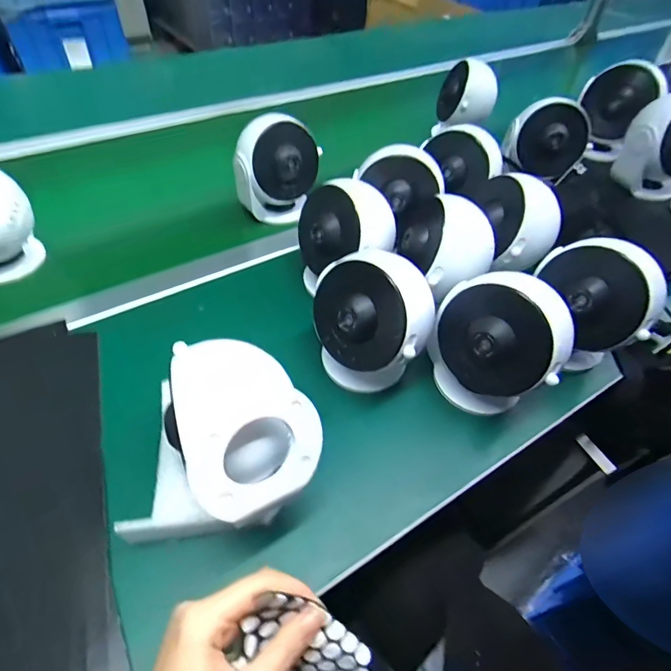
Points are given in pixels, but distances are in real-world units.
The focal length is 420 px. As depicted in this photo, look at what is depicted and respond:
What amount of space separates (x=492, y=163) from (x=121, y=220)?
85.3 centimetres

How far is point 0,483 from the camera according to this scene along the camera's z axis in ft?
1.101

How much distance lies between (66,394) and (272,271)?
0.242m

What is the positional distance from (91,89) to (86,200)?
0.841ft

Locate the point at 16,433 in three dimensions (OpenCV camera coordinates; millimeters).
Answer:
(-270, 82, 354)

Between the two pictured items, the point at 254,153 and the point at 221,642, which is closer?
the point at 221,642

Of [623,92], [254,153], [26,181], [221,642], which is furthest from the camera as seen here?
[26,181]

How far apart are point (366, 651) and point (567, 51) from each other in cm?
170.4

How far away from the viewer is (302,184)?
0.559 metres

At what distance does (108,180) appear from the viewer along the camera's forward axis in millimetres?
946

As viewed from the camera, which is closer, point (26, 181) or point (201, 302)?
point (201, 302)

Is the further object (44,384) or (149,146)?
(149,146)

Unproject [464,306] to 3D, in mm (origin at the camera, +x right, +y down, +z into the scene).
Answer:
(112, -25, 364)

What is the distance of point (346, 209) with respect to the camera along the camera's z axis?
0.413 meters

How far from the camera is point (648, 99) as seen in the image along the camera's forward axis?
0.551 metres

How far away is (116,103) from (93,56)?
104.6 cm

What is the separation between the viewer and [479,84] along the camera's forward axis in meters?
0.687

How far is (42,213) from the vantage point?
92.5 centimetres

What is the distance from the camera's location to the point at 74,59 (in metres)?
1.691

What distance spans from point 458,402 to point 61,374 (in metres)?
0.381

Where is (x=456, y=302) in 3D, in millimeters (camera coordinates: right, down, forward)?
(107, -29, 368)

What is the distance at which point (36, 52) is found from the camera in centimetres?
162.6

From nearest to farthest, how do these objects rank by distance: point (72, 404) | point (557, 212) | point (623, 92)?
point (72, 404) < point (557, 212) < point (623, 92)
